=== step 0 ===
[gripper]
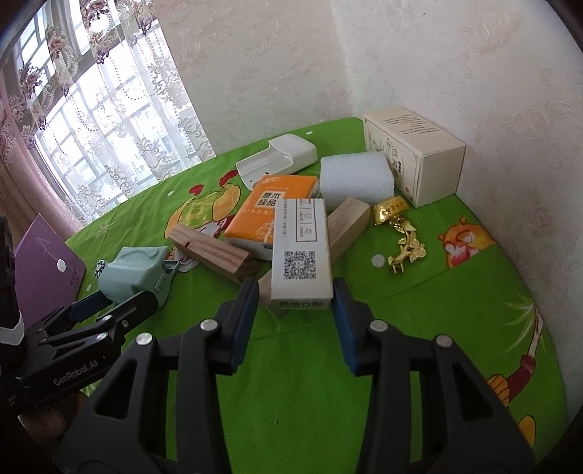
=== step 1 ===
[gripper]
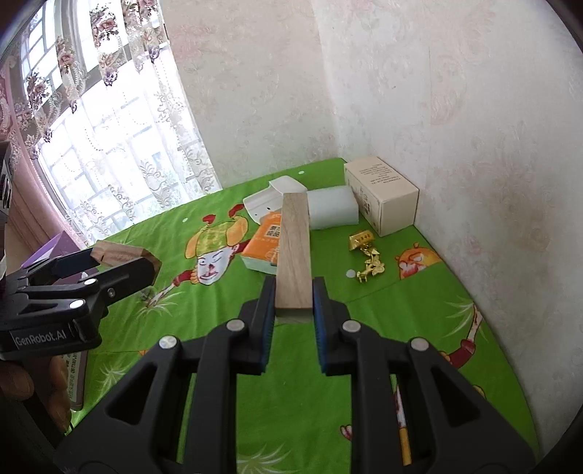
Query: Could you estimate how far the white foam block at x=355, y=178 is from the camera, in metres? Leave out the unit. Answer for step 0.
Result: 0.168
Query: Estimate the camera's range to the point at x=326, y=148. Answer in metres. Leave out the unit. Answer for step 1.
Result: 0.404
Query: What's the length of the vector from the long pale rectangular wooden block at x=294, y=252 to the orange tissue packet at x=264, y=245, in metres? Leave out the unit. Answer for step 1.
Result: 0.107
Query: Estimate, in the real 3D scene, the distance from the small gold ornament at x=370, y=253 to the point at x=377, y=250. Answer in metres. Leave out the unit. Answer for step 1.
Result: 0.011
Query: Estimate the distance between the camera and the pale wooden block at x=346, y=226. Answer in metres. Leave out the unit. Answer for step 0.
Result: 0.146
